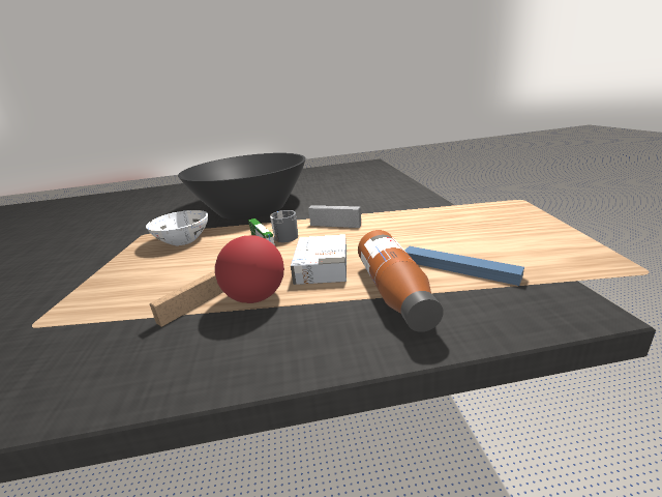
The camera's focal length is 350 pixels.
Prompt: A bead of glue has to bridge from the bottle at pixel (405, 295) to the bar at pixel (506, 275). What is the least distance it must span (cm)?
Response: 1 cm

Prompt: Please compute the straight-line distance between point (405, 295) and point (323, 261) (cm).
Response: 11 cm

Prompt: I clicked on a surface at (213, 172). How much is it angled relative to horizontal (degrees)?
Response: 61°

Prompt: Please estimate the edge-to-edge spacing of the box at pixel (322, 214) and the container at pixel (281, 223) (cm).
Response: 3 cm

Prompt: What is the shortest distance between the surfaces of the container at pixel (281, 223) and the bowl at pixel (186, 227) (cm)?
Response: 10 cm

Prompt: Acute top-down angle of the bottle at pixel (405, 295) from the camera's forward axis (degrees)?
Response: 7°

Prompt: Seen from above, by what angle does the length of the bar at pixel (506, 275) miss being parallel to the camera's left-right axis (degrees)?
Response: 35°

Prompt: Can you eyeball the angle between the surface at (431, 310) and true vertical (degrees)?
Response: 0°

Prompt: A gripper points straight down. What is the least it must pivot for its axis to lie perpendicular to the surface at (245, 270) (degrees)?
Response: 66°

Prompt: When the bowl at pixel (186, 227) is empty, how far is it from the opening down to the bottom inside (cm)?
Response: 3 cm

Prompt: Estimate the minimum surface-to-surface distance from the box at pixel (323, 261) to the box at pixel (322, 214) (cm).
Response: 8 cm

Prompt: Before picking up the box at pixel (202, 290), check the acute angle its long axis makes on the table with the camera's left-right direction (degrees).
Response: 52°

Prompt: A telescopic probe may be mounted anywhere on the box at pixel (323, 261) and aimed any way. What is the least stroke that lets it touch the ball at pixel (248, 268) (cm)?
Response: 1 cm

